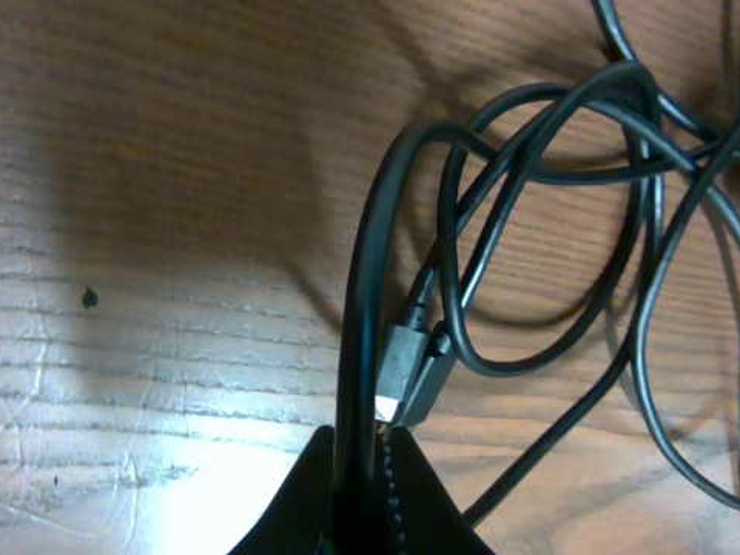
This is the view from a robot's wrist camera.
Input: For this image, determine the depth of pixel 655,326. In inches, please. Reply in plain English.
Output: I'd say 7.3 inches.
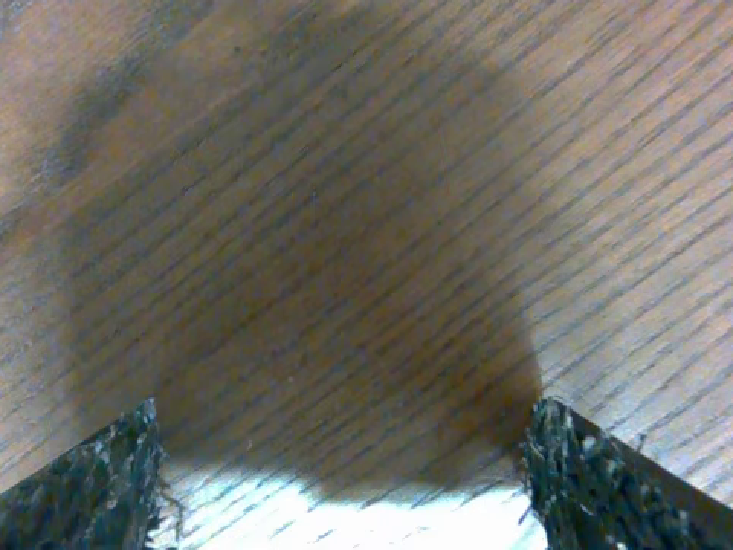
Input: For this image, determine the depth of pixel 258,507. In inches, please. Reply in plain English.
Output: I'd say 3.9 inches.
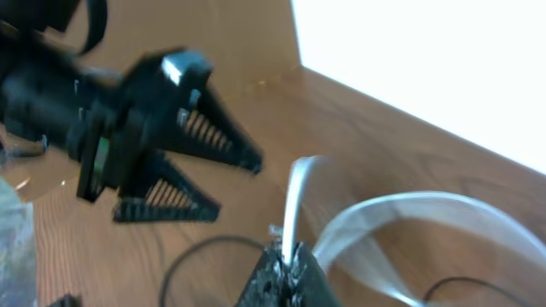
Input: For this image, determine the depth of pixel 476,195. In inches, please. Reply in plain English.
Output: I'd say 21.1 inches.
